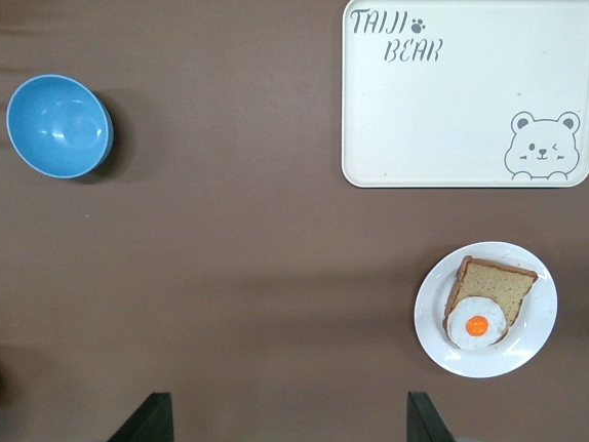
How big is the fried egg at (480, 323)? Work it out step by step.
True size ≈ 9.0 cm
Endpoints: (447, 323), (505, 323)
Size in the image = 505 − 447 = 58 px
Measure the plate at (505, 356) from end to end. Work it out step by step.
True size ≈ 21.8 cm
Endpoints: (415, 310), (556, 310)
Size in the image = 556 − 415 = 141 px
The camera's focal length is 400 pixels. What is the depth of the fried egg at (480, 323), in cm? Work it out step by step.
Depth = focal length × true size ÷ size in the image = 400 × 9.0 ÷ 58 = 62.1 cm
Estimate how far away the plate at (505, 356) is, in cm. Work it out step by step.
Depth = focal length × true size ÷ size in the image = 400 × 21.8 ÷ 141 = 61.8 cm
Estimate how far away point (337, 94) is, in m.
0.575
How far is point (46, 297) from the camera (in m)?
0.632
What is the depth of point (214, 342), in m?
0.649
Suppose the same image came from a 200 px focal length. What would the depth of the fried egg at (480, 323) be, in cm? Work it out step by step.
Depth = focal length × true size ÷ size in the image = 200 × 9.0 ÷ 58 = 31.0 cm
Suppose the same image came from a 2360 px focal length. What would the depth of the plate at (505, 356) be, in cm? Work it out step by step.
Depth = focal length × true size ÷ size in the image = 2360 × 21.8 ÷ 141 = 364.9 cm
